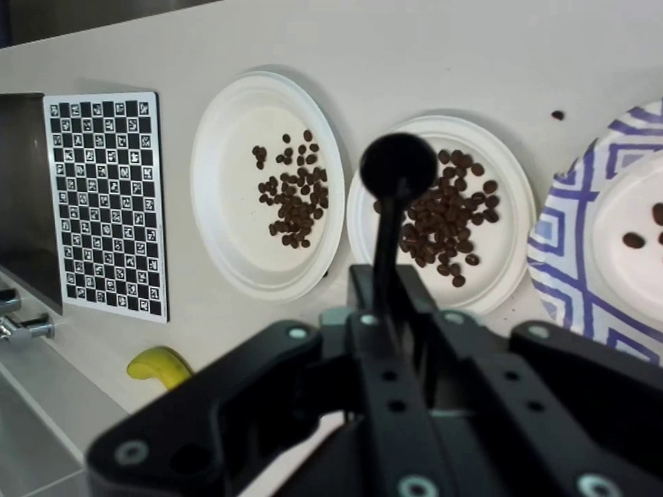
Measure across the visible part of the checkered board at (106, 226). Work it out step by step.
Actual size ≈ 29.3 cm
Edge pixels: (100, 95), (111, 311)
Size in the image = √((111 − 100)² + (311 − 95)²) = 216 px
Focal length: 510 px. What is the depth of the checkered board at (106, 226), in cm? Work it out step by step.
Distance = focal length × actual size / size in the image = 510 × 29.3 / 216 = 69.2 cm
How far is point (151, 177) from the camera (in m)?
0.638
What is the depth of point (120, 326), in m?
0.784
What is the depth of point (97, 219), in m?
0.693
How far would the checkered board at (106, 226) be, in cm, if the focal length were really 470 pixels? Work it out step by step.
Distance = focal length × actual size / size in the image = 470 × 29.3 / 216 = 63.8 cm
